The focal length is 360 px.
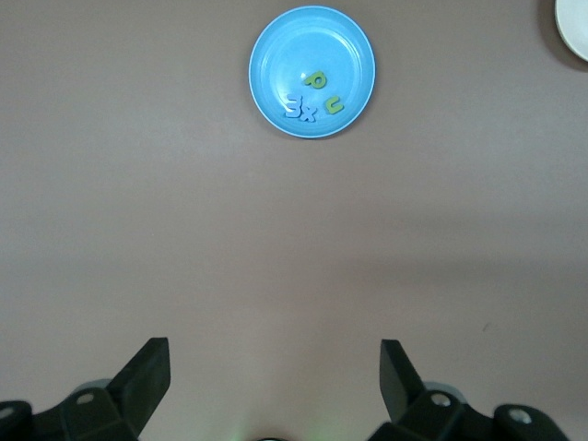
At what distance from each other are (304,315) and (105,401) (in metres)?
0.563

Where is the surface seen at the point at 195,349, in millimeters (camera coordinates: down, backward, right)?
(243, -671, -185)

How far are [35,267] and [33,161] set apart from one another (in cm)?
19.5

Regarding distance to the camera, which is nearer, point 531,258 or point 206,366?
point 531,258

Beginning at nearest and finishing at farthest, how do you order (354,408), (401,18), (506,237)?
(401,18), (506,237), (354,408)

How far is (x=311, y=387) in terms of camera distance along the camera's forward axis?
66.9cm

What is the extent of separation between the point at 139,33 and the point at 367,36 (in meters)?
0.375

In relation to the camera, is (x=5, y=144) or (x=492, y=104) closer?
(x=492, y=104)

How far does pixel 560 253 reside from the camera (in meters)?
0.603

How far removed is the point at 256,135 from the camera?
1.986 ft

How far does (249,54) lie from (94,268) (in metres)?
0.473

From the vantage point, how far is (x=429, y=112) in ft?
1.912

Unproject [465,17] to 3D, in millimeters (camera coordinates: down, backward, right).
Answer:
(-320, -558, 271)

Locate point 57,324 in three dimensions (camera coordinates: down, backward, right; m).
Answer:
(0.199, -0.681, -0.454)

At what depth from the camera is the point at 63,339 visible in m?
0.685

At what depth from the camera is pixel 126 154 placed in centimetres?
62.4

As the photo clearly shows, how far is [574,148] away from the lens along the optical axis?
0.577 m

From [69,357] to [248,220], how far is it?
45.0cm

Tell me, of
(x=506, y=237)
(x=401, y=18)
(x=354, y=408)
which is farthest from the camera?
(x=354, y=408)

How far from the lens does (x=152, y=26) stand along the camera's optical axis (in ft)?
1.937

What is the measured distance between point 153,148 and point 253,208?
0.203 metres

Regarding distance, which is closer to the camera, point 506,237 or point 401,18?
point 401,18

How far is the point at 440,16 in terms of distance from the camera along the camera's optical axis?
0.560 m
